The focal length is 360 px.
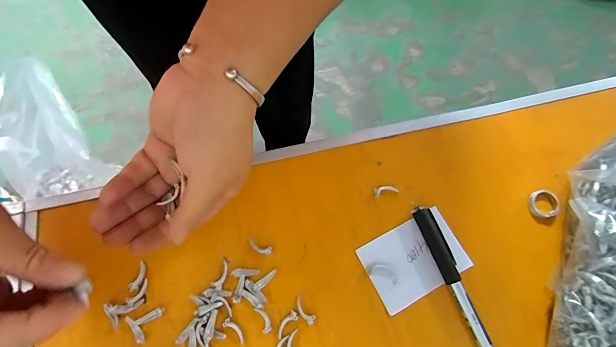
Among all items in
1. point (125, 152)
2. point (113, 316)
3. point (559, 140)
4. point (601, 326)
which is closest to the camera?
point (601, 326)

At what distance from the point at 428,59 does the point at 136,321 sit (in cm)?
112.7

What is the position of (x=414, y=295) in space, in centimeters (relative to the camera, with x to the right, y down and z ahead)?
(7.7, 8.9, 25.9)

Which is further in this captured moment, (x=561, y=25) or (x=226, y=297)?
(x=561, y=25)

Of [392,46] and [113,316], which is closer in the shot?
[113,316]

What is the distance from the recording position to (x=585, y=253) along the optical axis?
236mm

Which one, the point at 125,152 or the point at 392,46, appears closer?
the point at 125,152

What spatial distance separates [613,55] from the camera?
1.125 meters

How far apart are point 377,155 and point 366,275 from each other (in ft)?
0.309

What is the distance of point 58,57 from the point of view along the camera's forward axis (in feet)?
3.649

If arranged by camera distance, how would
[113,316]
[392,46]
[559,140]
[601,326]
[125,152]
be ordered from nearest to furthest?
[601,326], [113,316], [559,140], [125,152], [392,46]

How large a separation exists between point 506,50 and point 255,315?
124.6cm

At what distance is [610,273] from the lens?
22.3cm

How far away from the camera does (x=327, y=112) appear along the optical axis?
108.8cm

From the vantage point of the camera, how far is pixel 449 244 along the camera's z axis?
0.267 metres

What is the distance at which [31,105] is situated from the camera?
732mm

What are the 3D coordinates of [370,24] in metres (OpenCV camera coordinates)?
(0.201, -0.481, 1.150)

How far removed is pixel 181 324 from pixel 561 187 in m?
0.305

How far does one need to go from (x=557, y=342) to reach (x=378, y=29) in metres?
1.086

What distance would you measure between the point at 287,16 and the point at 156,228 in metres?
0.159

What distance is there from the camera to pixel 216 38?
0.669 feet

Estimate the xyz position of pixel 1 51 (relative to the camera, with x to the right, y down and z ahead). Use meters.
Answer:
(-0.955, -0.380, 1.110)

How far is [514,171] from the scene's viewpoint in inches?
11.26
